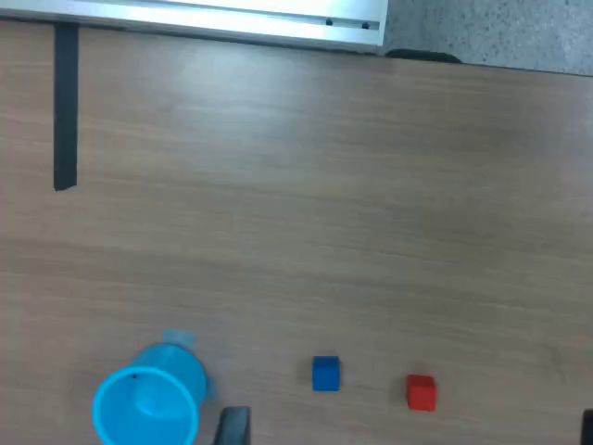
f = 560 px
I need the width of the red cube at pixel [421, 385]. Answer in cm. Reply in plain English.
The breadth of the red cube at pixel [421, 385] is about 2.8 cm.

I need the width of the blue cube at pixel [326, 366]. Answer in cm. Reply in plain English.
The breadth of the blue cube at pixel [326, 366] is about 2.6 cm.

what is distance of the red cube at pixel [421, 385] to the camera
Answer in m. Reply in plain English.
Looking through the camera, the red cube at pixel [421, 385] is about 0.560 m away.

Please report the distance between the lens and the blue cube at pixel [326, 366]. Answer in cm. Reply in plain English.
In this image, the depth of the blue cube at pixel [326, 366] is roughly 56.2 cm.

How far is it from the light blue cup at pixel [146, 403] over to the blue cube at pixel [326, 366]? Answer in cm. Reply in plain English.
The vector from the light blue cup at pixel [146, 403] to the blue cube at pixel [326, 366] has a length of 19.5 cm.

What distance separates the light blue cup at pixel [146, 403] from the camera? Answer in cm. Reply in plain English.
From where the picture was taken, the light blue cup at pixel [146, 403] is about 59.7 cm away.

